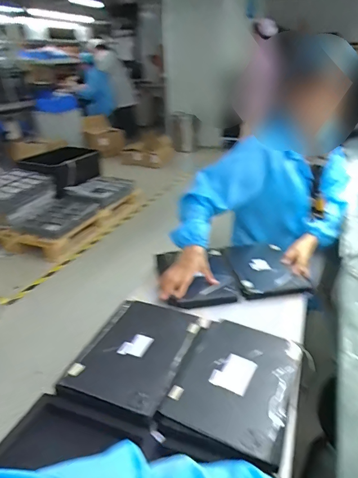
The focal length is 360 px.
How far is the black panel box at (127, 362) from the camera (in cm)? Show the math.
Edges: (157, 306), (102, 410)
Physical span ≈ 22.9 cm
Span in the image = √((157 - 102)² + (410 - 306)²) = 118 px
Distance = focal length × physical span / span in the image = 360 × 22.9 / 118 = 69.9 cm
